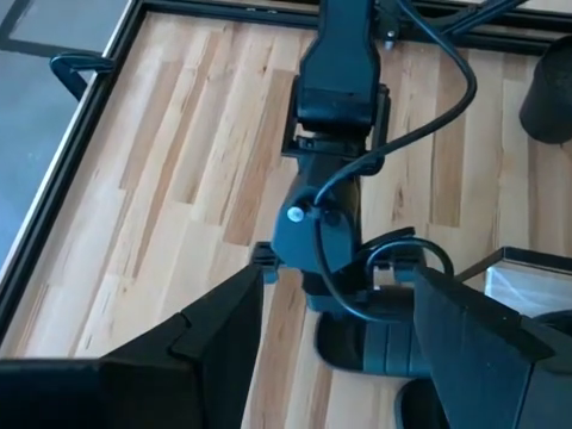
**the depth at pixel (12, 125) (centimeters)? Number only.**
169.9

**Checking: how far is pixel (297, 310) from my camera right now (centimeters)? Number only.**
47.6

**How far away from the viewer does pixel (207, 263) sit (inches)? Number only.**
20.0

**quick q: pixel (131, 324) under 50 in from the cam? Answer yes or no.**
Yes.

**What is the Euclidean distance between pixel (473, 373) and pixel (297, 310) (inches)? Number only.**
16.3

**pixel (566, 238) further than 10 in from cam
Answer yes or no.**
Yes.

